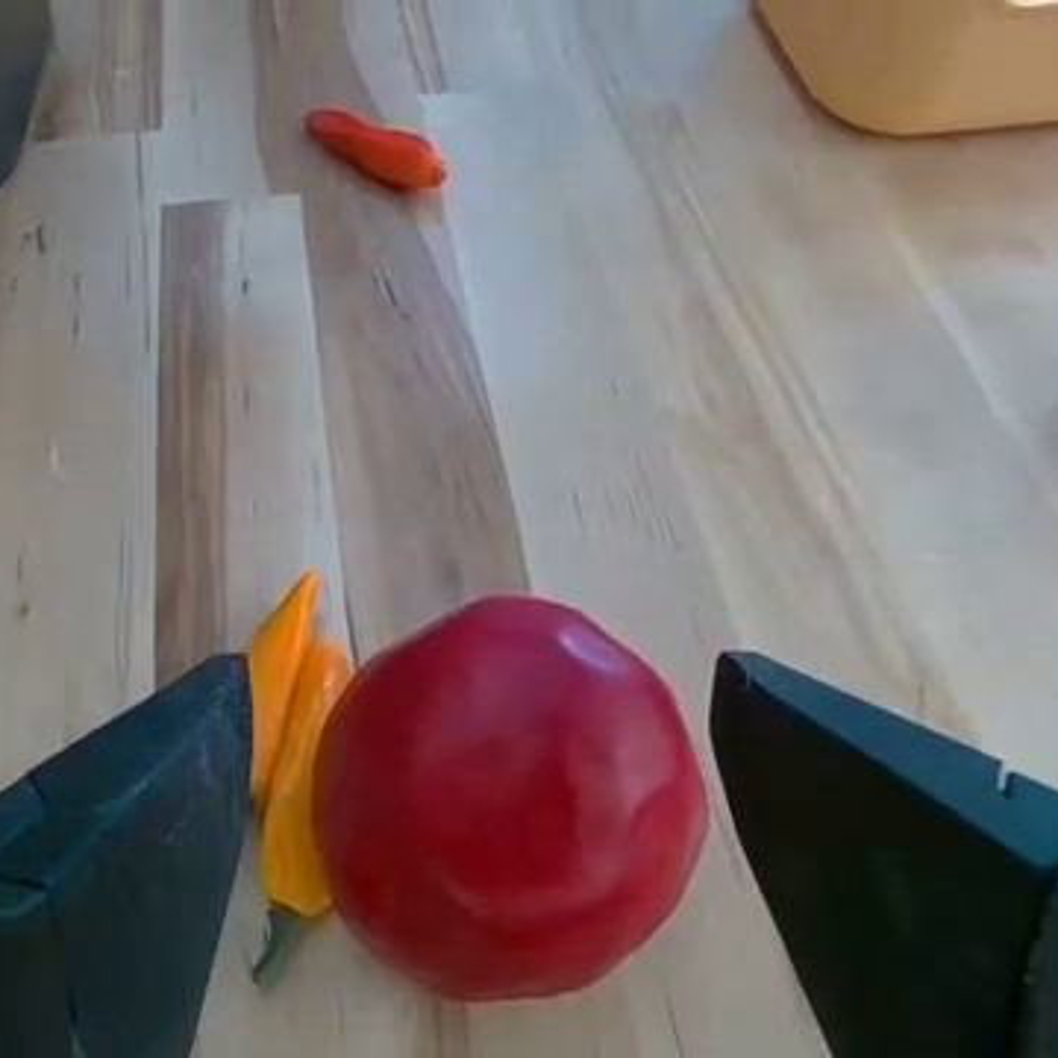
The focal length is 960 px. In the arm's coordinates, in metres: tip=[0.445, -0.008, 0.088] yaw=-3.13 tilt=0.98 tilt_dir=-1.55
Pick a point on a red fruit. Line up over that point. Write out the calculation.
Red fruit: pixel (504, 794)
Where the gripper would land: (486, 807)
Offset right in the image: about 0.003 m
Offset up in the image: about 0.002 m
Image right, in the arm's axes = (cos(yaw), sin(yaw)) = (cos(-3.13), sin(-3.13)) = (-1.000, -0.012)
Image up, in the arm's axes = (-sin(yaw), cos(yaw)) = (0.012, -1.000)
Move = offset right * image right + offset up * image up = 0.003 * (-1.000, -0.012) + 0.002 * (0.012, -1.000) = (-0.003, -0.002) m
Goal = tip + move = (0.445, -0.008) + (-0.003, -0.002) = (0.442, -0.010) m
Distance to move = sqrt((-0.003)^2 + (-0.002)^2) = 0.004 m
Lined up already (within 0.02 m)? 0.004 < 0.02, so yes
